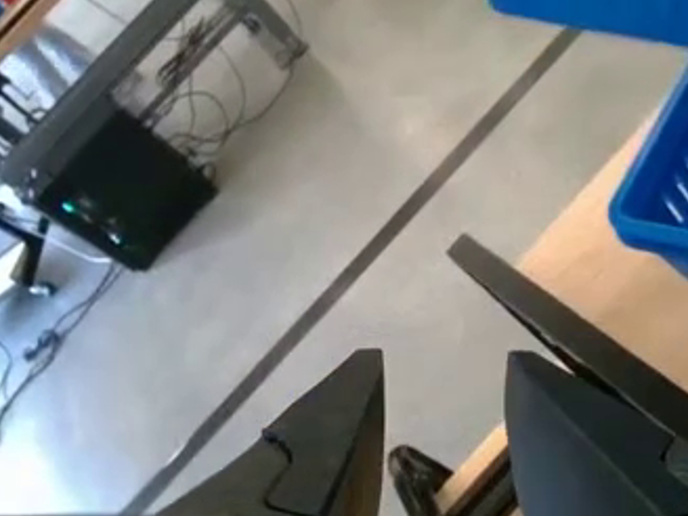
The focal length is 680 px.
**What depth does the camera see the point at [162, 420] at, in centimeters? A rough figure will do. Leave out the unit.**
217

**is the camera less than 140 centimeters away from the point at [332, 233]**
No.

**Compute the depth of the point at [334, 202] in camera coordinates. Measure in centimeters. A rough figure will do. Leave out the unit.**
221

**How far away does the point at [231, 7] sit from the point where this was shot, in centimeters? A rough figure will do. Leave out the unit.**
288

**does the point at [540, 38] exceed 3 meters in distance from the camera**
No.

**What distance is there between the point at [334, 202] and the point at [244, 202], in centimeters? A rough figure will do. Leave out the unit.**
50

